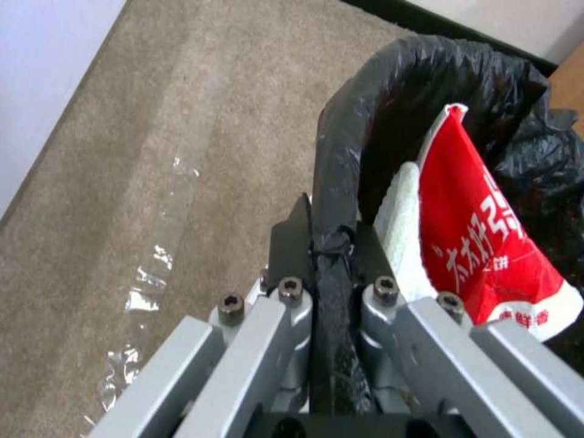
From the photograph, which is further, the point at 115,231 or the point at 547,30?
the point at 547,30

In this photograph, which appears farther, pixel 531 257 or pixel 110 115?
pixel 110 115

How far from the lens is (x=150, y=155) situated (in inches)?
21.19

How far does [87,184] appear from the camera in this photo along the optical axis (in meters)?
0.497

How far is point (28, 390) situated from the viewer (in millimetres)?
391

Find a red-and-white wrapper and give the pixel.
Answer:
(480, 236)

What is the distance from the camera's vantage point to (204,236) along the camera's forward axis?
20.05 inches

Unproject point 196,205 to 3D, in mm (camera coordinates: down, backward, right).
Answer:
(-15, -525, -169)

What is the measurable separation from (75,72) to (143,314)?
345mm

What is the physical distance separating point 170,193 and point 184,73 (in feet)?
0.694

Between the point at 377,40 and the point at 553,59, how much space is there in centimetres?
48.7

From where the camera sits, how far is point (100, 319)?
0.436 m

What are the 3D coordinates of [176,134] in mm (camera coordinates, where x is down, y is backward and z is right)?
(-118, -564, -219)

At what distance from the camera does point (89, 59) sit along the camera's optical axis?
548 millimetres

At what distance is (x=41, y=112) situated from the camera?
0.465 metres

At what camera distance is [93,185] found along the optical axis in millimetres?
498

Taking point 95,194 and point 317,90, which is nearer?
point 95,194

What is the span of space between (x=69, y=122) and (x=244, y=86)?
32.5cm

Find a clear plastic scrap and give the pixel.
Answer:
[152, 267]
